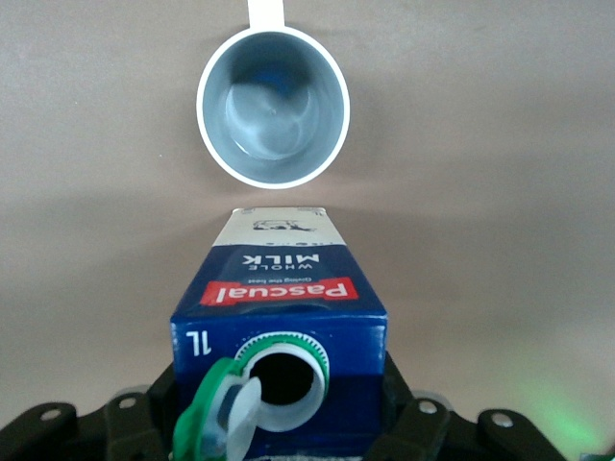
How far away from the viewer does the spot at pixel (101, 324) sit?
~327 millimeters

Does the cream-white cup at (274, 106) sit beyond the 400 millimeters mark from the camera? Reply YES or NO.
NO

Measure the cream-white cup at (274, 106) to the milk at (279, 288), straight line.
~184 millimeters

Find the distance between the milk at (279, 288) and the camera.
~146 millimeters

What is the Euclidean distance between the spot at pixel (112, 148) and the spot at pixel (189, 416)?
~247 millimeters

